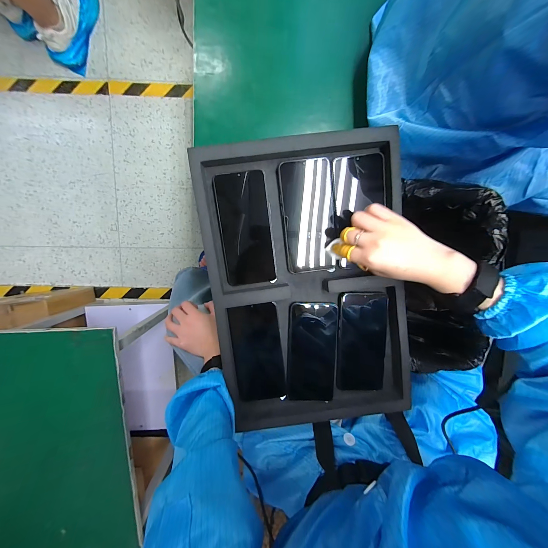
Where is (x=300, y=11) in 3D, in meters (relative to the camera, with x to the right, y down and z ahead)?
(0.047, -0.468, 0.432)

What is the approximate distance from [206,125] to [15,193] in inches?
37.02

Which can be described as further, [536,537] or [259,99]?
[259,99]

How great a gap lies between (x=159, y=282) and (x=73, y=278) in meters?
0.326

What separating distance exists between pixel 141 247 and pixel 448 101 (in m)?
0.976

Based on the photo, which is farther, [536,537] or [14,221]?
[14,221]

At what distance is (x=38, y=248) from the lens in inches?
36.22

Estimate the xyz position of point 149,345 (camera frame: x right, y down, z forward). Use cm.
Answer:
(-46.3, 26.9, 90.4)

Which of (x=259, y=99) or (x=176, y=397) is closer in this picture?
(x=176, y=397)

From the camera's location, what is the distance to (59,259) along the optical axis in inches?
36.50

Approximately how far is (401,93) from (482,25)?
13.6 cm

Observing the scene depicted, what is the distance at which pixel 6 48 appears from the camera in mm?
824

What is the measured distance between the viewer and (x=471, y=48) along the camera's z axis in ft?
0.873

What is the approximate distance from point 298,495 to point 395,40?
715 millimetres

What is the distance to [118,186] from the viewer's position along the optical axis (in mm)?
902

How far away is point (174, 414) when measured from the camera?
1.190ft

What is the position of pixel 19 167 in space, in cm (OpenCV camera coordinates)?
(-91.9, -38.4, 87.5)

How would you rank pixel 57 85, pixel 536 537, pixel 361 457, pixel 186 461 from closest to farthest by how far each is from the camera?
pixel 536 537
pixel 186 461
pixel 361 457
pixel 57 85

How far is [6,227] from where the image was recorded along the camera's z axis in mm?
896

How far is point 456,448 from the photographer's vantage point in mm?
417

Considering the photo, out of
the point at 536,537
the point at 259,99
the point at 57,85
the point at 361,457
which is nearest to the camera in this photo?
the point at 536,537

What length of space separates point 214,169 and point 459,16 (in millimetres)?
342

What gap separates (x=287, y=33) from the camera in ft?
1.425
